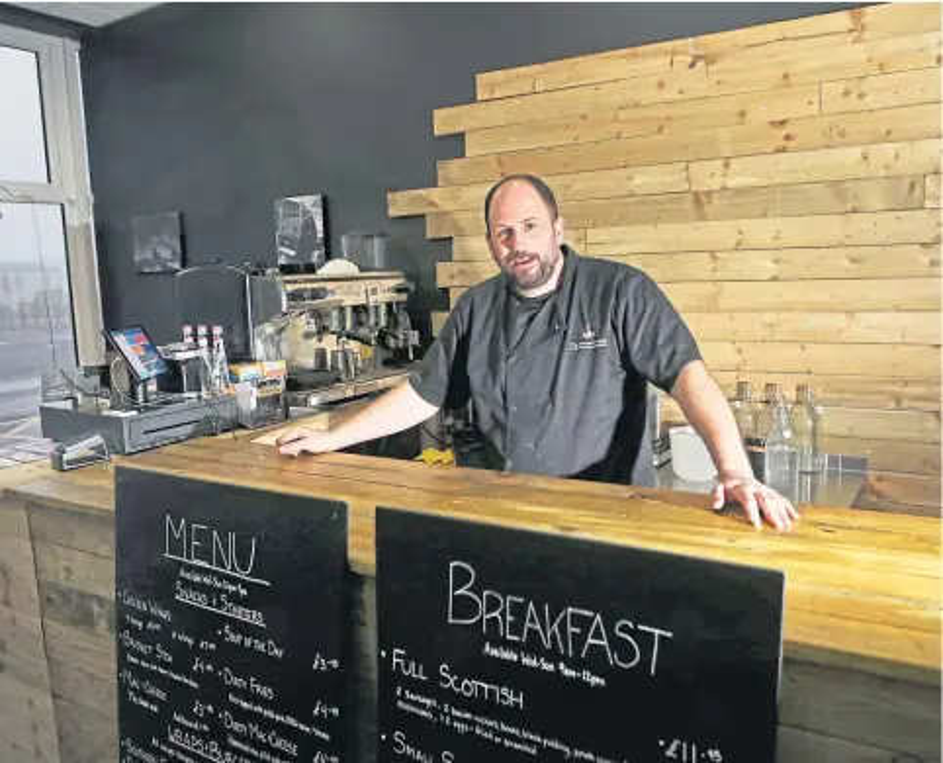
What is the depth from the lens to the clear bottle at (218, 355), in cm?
270.4
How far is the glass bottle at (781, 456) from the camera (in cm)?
276.6
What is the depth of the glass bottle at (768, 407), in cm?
311.6
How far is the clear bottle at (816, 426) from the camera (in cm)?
305.3
